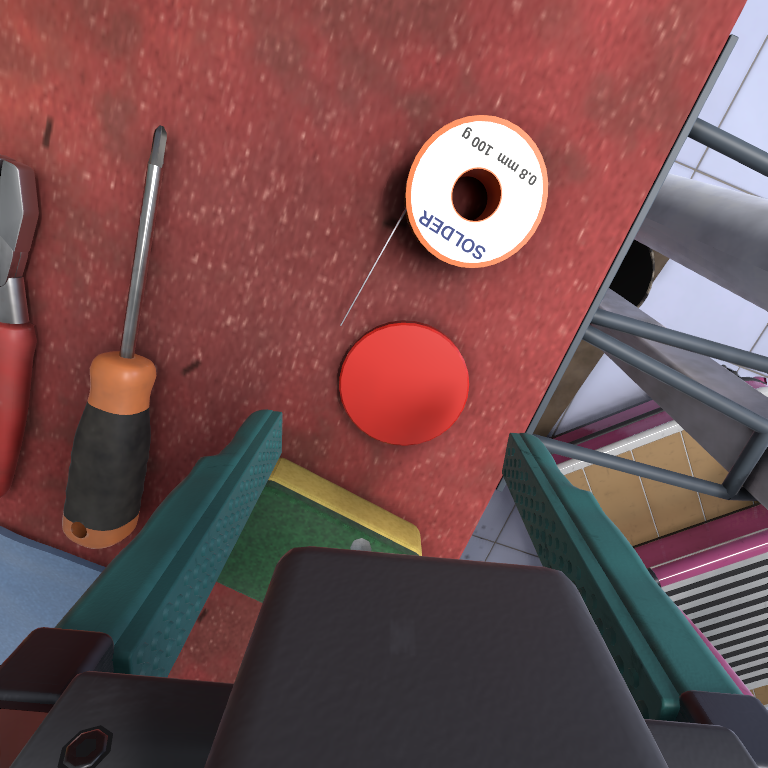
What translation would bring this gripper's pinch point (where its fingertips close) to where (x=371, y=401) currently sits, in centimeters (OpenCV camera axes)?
(-1.0, -1.3, 6.1)

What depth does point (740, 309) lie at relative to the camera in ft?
3.140

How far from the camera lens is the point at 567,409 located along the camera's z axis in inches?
40.79

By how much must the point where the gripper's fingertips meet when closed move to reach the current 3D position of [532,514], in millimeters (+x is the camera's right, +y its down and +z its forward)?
(39, 16, -36)

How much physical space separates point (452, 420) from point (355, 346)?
0.201ft

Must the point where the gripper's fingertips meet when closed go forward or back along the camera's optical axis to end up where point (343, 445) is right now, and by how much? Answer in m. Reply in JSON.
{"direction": "forward", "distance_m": 0.077}

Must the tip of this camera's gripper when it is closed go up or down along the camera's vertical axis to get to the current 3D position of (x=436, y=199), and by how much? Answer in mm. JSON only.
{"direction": "up", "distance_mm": 93}

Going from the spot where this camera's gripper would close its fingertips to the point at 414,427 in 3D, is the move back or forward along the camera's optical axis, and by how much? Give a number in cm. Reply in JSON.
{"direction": "forward", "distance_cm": 6.5}

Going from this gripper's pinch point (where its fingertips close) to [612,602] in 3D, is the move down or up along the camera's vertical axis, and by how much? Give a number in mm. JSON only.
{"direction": "down", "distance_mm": 21}

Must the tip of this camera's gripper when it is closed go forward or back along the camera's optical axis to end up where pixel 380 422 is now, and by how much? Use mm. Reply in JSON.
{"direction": "forward", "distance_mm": 64}

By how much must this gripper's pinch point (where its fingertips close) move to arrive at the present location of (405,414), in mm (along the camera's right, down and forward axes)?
(7, -6, 63)

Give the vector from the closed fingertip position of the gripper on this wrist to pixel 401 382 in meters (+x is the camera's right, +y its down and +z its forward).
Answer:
(0.005, -0.022, 0.057)

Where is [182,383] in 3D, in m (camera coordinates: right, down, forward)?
(-0.103, 0.000, 0.234)

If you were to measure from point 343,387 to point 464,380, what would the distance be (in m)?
0.059

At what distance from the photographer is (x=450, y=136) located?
17.2 centimetres

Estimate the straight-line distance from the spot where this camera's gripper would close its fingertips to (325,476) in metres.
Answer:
0.095

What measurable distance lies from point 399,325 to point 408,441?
60 mm

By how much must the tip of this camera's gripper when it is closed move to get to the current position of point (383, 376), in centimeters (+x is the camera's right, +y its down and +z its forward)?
(-0.4, -2.5, 5.6)

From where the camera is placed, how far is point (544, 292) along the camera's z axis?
216 mm

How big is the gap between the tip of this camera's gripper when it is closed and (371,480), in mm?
89
